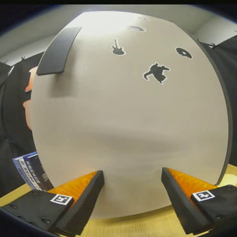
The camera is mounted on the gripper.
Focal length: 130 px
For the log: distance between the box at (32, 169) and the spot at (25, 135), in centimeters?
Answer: 61.4 centimeters
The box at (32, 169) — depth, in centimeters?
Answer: 34.0 centimeters
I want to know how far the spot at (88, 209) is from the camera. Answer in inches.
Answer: 3.1 inches
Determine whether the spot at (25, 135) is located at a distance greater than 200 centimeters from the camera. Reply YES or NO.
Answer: NO
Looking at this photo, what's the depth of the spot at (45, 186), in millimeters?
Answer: 363 millimeters
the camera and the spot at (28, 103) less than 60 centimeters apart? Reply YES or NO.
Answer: NO
